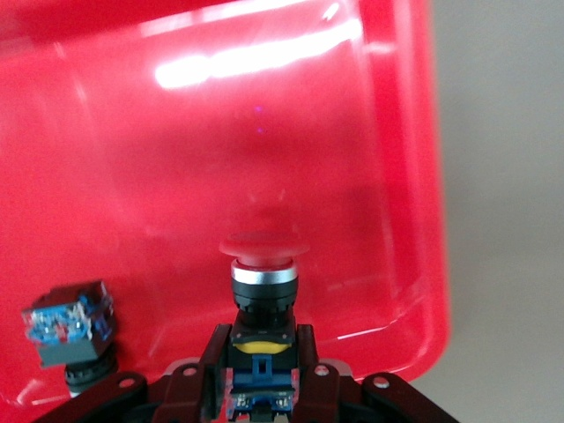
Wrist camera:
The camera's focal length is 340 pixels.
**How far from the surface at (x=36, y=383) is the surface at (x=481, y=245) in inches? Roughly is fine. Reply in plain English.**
The distance from the surface at (x=481, y=245) to the surface at (x=36, y=383) is 13 inches.

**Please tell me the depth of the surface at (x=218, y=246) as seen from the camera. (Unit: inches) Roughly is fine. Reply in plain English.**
The surface at (x=218, y=246) has a depth from the camera of 8 inches.

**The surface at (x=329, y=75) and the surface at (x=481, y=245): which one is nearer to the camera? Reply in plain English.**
Between the surface at (x=329, y=75) and the surface at (x=481, y=245), the one more in the foreground is the surface at (x=329, y=75).

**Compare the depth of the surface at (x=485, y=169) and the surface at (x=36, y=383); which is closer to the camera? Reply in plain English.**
In the depth comparison of the surface at (x=485, y=169) and the surface at (x=36, y=383), the closer one is the surface at (x=485, y=169).

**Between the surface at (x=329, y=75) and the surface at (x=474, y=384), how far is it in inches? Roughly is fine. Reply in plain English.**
The distance from the surface at (x=474, y=384) to the surface at (x=329, y=75) is 10 inches.

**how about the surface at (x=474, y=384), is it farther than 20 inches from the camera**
no

